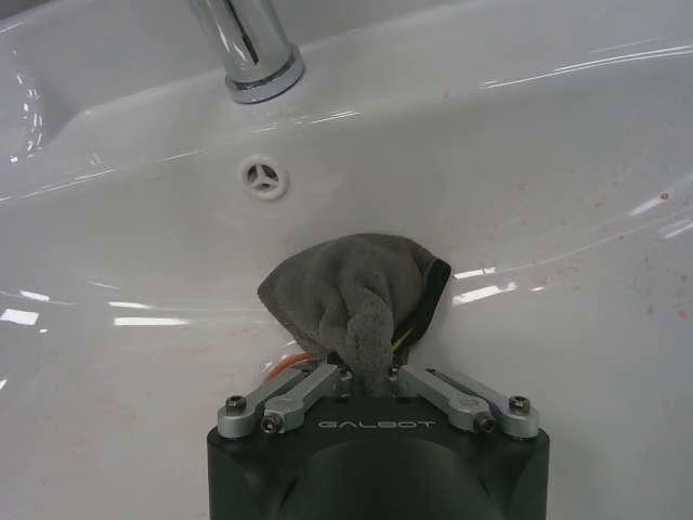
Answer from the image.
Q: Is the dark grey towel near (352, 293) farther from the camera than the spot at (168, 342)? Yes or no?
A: No
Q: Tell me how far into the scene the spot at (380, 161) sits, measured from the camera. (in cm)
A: The estimated depth of the spot at (380, 161) from the camera is 22.5 centimetres.
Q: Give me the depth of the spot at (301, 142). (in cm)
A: The spot at (301, 142) has a depth from the camera of 22.9 centimetres.
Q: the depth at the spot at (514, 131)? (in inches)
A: The spot at (514, 131) is at a depth of 8.0 inches.
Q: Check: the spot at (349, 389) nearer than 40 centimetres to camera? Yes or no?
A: Yes
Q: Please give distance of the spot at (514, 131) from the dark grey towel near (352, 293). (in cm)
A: Measured point to point, the spot at (514, 131) and the dark grey towel near (352, 293) are 11.0 centimetres apart.
